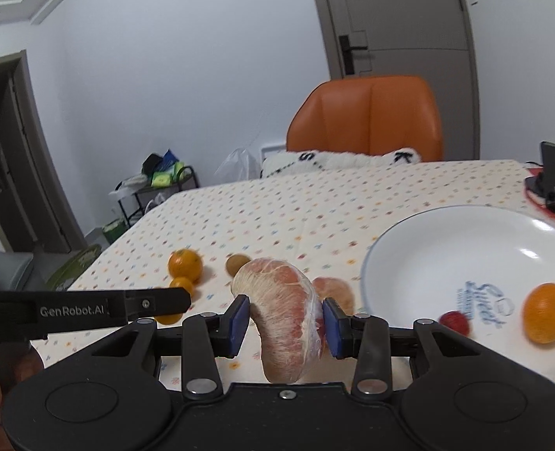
1. What distance is the peeled pomelo segment located at (285, 311) from the camera at? Reply in plain English.
In camera coordinates, the peeled pomelo segment located at (285, 311) has a depth of 125mm.
2. What distance is the white plate located at (455, 247) from the camera at? Reply in plain English.
Relative to the camera, the white plate located at (455, 247) sits at a depth of 234mm.
3. From the camera, how far is the spot at pixel (356, 119)? Reply in plain English.
By my estimate, the spot at pixel (356, 119) is 790mm from the camera.
4. For this photo, is the spot at pixel (421, 170) or the spot at pixel (117, 117) closer to the camera? Reply in plain English.
In this photo, of the spot at pixel (421, 170) and the spot at pixel (117, 117), the one closer to the camera is the spot at pixel (421, 170).
5. how about the spot at pixel (312, 229), is it farther than 800mm from the camera
(yes/no)
No
6. Tell me how far into the scene the spot at pixel (474, 93) sits, measured from the camera. Reply in plain English.
The spot at pixel (474, 93) lies at roughly 1286mm from the camera.
